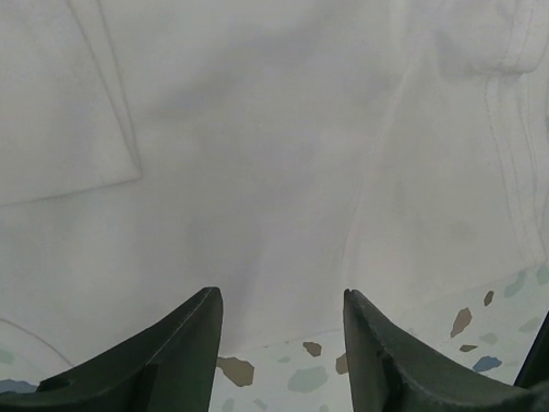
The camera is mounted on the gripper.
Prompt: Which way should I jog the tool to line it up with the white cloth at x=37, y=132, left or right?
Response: From what I can see, left.

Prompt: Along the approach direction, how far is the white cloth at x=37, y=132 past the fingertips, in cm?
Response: 6.3 cm in the pointing direction.

